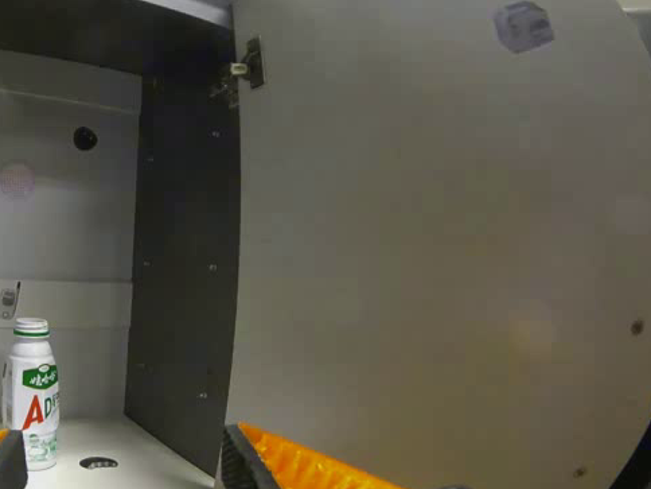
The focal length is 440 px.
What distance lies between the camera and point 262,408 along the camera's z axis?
1.186 feet

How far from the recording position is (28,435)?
336mm

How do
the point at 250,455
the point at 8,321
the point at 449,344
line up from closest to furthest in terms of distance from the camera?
the point at 250,455
the point at 449,344
the point at 8,321

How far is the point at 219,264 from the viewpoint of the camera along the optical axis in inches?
17.50

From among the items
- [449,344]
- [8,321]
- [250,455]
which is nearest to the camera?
[250,455]

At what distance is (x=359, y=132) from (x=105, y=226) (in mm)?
430

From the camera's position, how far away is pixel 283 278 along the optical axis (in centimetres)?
36.0

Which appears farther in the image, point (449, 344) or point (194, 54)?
point (194, 54)

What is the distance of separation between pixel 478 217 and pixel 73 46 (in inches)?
21.27

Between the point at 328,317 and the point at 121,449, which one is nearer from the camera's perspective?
the point at 328,317

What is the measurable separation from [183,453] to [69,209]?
415 mm

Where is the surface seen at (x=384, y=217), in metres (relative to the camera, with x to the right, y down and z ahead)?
(0.042, -0.020, 0.302)

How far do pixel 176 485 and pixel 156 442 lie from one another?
118mm

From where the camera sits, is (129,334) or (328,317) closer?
(328,317)

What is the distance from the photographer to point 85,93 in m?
0.538

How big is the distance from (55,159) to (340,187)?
43.2cm

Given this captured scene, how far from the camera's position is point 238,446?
0.131 meters

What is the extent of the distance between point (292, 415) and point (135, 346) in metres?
0.346

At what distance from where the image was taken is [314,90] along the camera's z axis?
342mm

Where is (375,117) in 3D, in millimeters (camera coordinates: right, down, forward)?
(43, -100, 305)

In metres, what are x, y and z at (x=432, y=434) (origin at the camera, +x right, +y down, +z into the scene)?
(0.086, 0.136, 0.261)

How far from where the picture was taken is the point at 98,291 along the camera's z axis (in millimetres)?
549

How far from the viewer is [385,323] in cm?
29.7
